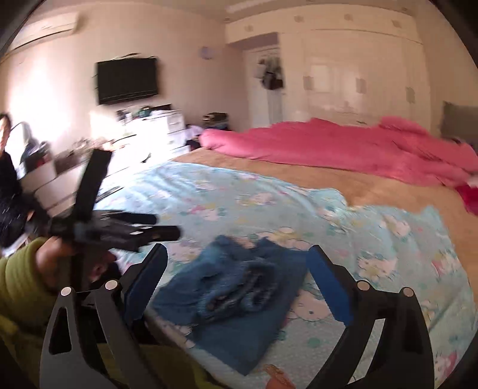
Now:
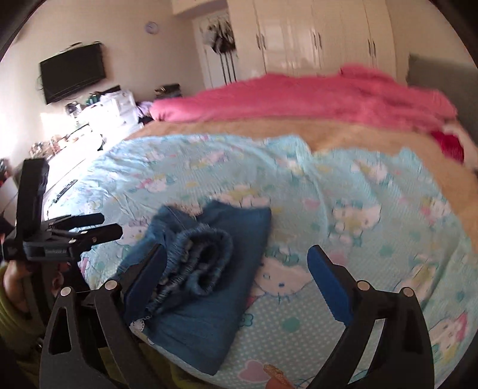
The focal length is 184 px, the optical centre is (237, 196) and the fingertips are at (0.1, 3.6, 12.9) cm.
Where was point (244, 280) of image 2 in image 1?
[284, 305]
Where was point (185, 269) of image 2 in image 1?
[242, 290]
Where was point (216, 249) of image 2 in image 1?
[267, 278]
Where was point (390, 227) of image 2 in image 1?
[403, 277]
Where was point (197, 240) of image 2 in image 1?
[254, 269]
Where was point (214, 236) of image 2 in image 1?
[268, 268]
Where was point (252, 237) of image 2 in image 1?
[294, 273]
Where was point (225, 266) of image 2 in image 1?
[273, 292]
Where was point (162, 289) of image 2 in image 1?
[221, 302]
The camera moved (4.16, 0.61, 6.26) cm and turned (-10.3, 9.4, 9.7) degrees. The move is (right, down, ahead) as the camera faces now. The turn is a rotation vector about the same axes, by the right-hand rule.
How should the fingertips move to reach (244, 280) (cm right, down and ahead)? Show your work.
Match in image 1: (284, 305)
Lens distortion: too large to triangulate
Depth by eye: about 19.8 cm
Right of the camera: about 0.9 cm
Down from the camera: about 9.7 cm
From the fingertips = (right, down, depth) - fingertips = (0.9, 9.7, 19.8) - (0.1, 3.6, 12.9) = (0.8, 6.1, 6.9) cm
Between the fingers? no
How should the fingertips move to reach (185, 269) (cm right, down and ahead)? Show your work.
Match in image 1: (242, 290)
Lens distortion: too large to triangulate
Depth by eye: about 17.6 cm
Right of the camera: about -5.4 cm
Down from the camera: about 7.6 cm
From the fingertips = (right, down, depth) - fingertips = (-5.4, 7.6, 17.6) - (0.1, 3.6, 12.9) = (-5.5, 4.0, 4.7) cm
Between the fingers? no
